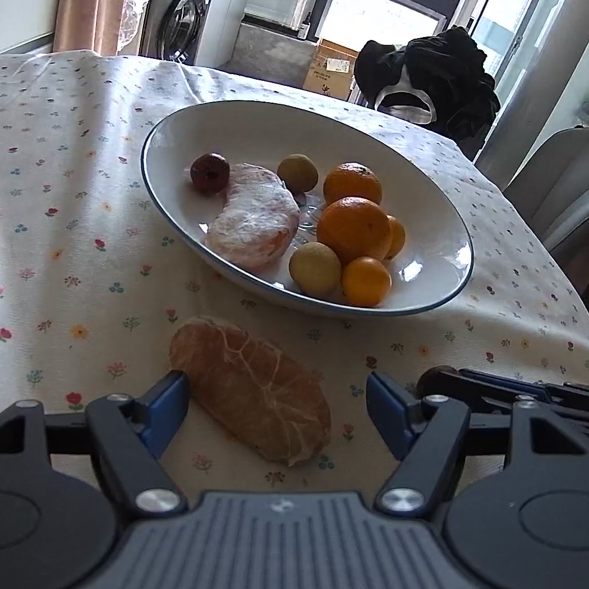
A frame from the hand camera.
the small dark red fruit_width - 2.4 cm.
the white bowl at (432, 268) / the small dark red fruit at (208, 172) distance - 14.7 cm.
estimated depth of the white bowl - 24.1 cm.
